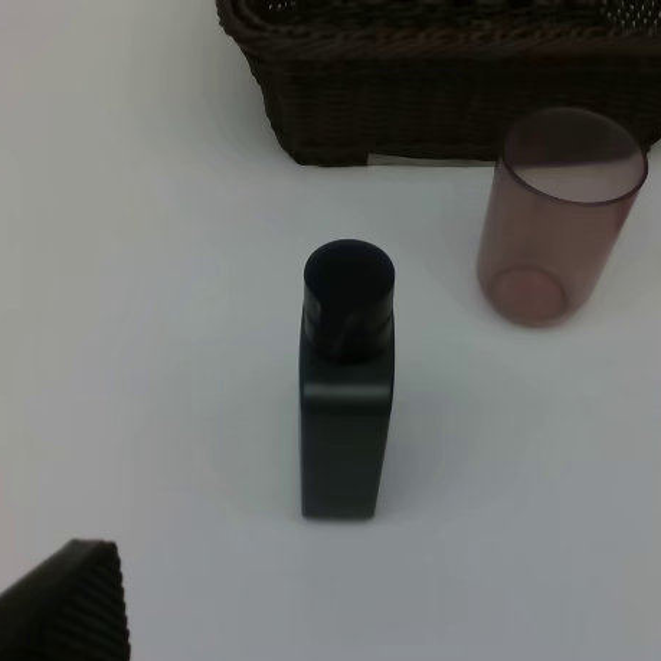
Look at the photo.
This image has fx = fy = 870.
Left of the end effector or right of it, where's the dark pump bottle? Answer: Left.
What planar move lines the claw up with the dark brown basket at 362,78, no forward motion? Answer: Left by 0.5 inches; up by 1.0 inches.
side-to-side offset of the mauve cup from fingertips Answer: Right by 3.5 inches.
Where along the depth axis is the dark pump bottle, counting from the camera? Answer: 11.0 inches.
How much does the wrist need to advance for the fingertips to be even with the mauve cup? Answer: 12.3 inches.
